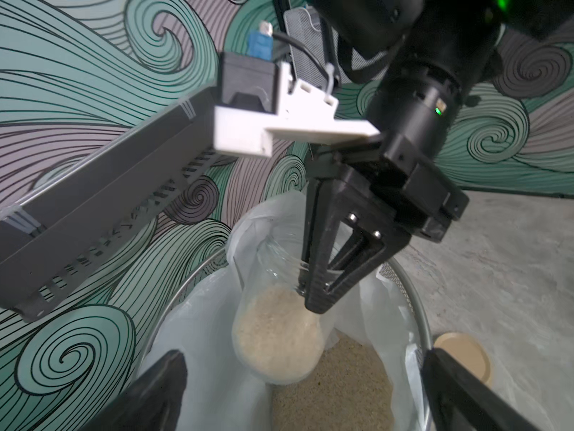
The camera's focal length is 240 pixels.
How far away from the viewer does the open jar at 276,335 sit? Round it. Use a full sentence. The distance between the lens and the open jar at 276,335 is 20 cm.
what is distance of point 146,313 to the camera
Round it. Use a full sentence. From the viewpoint of this photo, point 146,313 is 50 cm away.
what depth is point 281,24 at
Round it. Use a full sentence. From where the picture was taken, point 281,24 is about 64 cm away.
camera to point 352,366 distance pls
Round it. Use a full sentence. Point 352,366 appears at a camera distance of 39 cm.
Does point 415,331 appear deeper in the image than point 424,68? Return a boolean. True
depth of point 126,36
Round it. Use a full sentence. From the viewpoint of this photo, point 126,36 is 40 cm away.
